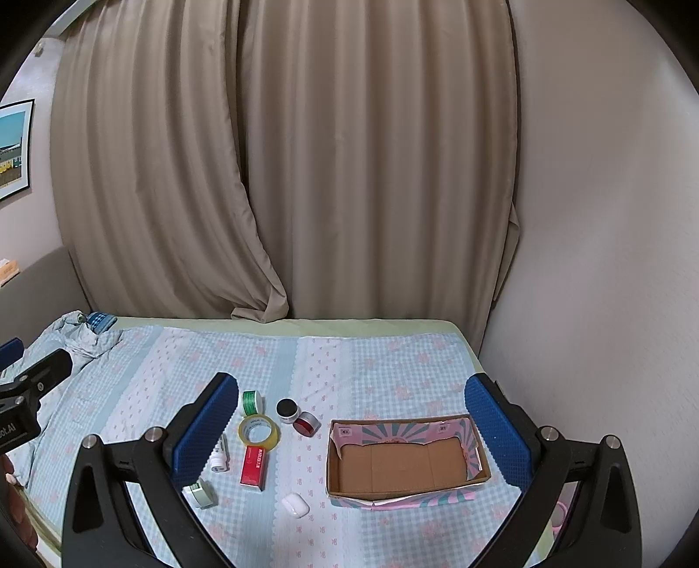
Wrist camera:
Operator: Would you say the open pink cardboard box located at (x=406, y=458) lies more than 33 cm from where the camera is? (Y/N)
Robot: Y
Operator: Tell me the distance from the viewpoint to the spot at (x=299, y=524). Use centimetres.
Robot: 37.8
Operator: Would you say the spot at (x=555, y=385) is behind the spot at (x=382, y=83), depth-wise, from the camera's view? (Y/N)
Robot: N
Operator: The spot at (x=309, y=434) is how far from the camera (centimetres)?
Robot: 55.5
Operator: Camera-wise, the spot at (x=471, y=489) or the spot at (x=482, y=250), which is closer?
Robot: spot at (x=471, y=489)
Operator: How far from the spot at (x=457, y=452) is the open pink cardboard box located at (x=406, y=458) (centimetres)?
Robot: 12.1
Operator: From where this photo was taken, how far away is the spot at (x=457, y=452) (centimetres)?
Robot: 49.7
